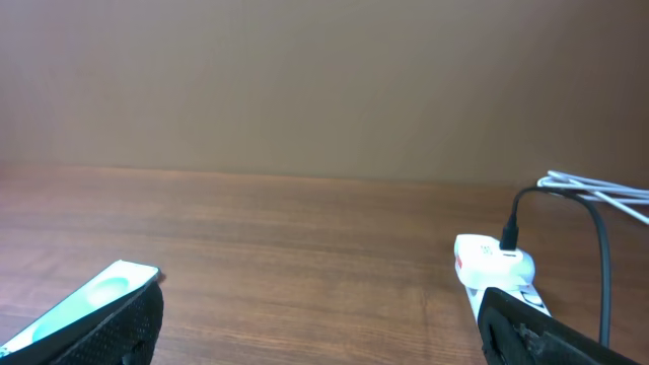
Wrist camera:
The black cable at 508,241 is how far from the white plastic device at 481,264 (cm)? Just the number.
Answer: 4.8
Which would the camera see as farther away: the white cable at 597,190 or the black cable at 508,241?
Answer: white cable
